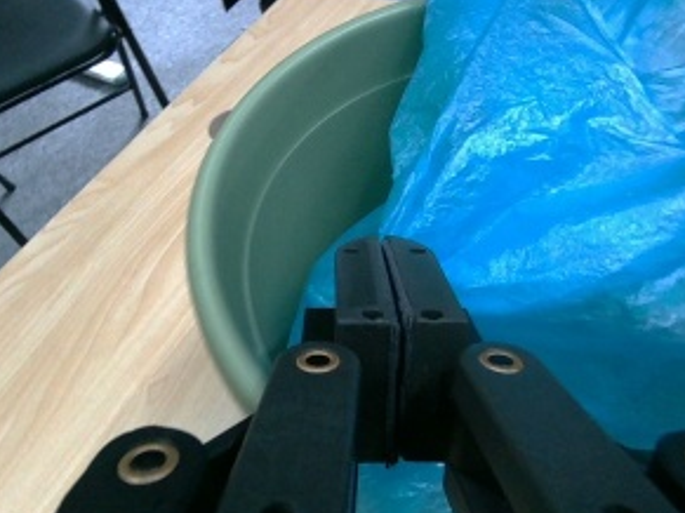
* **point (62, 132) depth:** 149 cm.
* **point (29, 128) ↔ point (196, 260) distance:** 167 cm.
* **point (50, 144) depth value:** 146 cm.
